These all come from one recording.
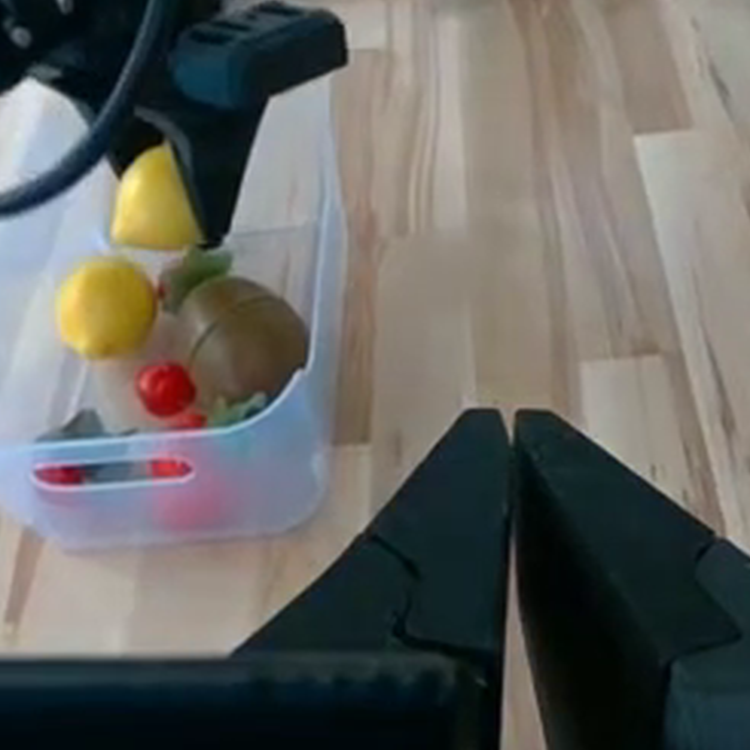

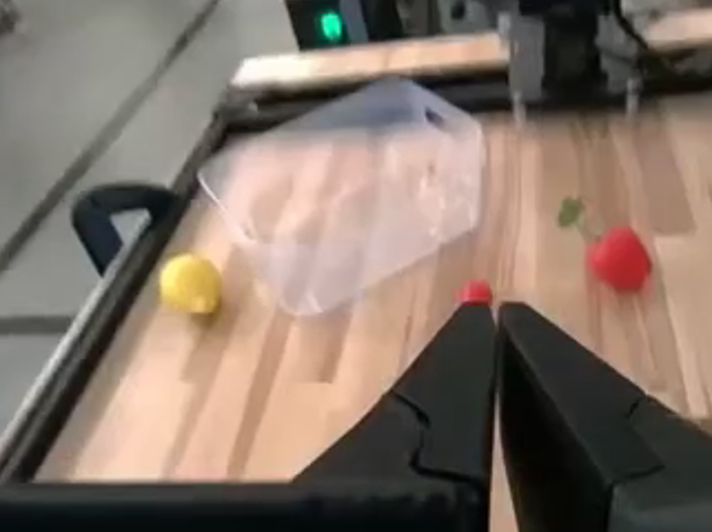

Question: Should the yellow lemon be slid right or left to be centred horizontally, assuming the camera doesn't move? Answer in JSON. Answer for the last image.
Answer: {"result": "right"}

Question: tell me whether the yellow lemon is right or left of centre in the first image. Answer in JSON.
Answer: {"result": "left"}

